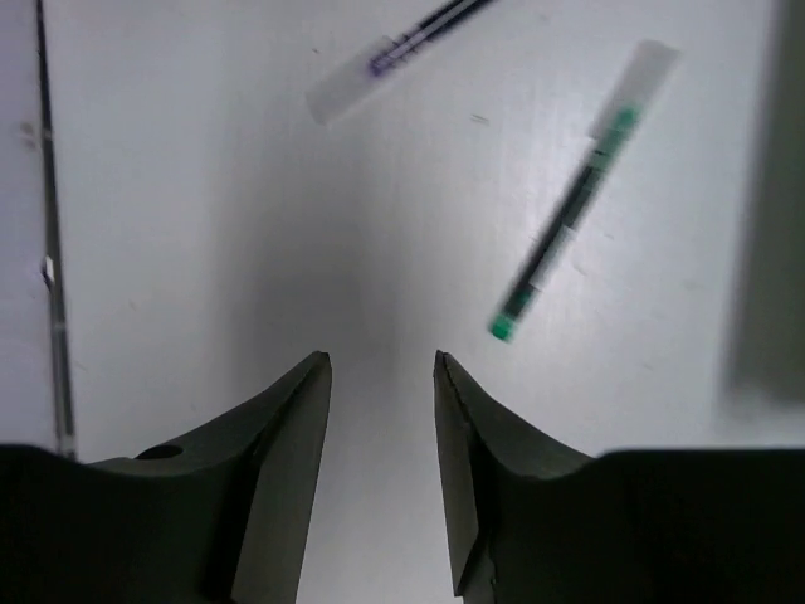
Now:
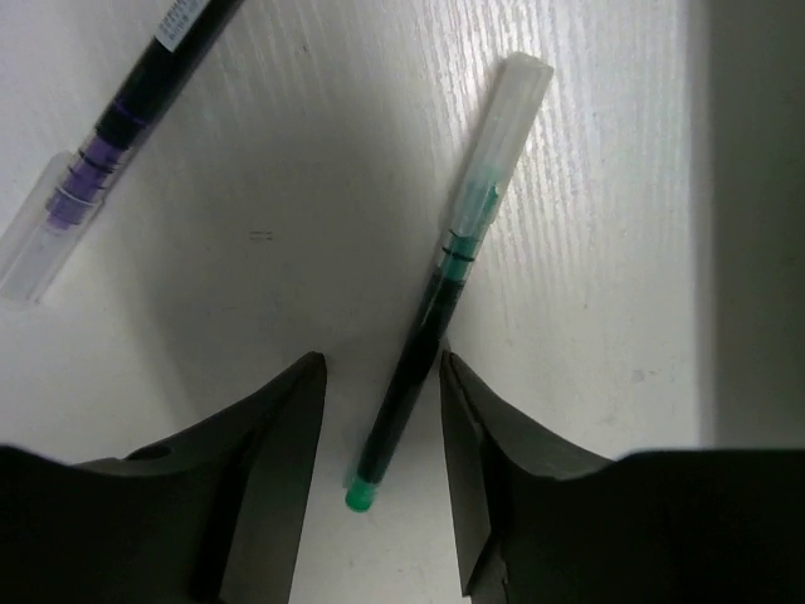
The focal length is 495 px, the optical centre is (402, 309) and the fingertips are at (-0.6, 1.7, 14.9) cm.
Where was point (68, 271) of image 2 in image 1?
[361, 105]
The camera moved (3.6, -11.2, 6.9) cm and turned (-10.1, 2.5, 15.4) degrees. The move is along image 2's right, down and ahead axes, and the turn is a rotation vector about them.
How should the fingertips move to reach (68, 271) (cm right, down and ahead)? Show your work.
Same point in image 1: (361, 105)
Lens distortion: small
Corrected for the turn = (361, 105) rotated by (10.1, -2.5, -15.4) degrees = (264, 17)
Shift in y = 17 - 271 = -254 px
Pixels from centre = 17 - 309 = -292 px
Depth = (focal length · move down - pixels from centre · move ahead) / shift = (495 · (-11.2) - (-292) · 6.9) / (-254) = (-5544 - (-2014.8)) / (-254) = -3529.2 / (-254) = 13.9 cm
Right of the camera = (x - centre x) · depth / focal length = (68 - 402) · 13.9 / 495 = -9.4 cm
Down from the camera = (y - centre y) · depth / focal length = (271 - 309) · 13.9 / 495 = -1.1 cm
From the fingertips = (right, down, depth) - fingertips = (-9.4, -1.1, 13.9) - (-0.6, 1.7, 14.9) = (-8.8, -2.8, -1.0) cm
If I closed now, would that point be between the fingertips? no
